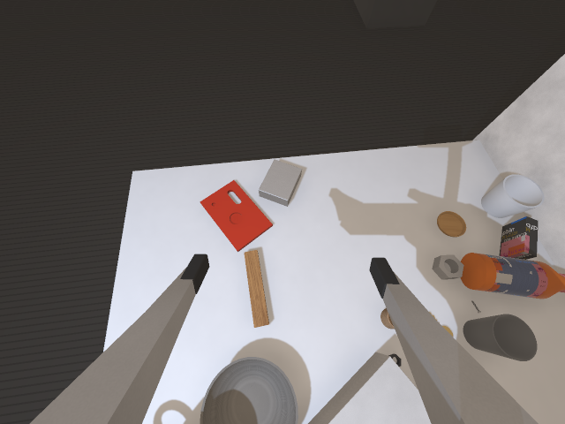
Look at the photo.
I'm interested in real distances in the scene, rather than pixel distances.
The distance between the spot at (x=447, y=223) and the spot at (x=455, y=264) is 85 millimetres.
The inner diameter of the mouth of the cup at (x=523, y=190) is 63 millimetres.
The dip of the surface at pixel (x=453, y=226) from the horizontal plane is 0 deg.
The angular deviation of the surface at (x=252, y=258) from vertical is 90 deg.
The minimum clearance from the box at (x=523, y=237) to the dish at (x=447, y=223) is 67 millimetres.
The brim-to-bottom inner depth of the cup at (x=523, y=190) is 58 millimetres.
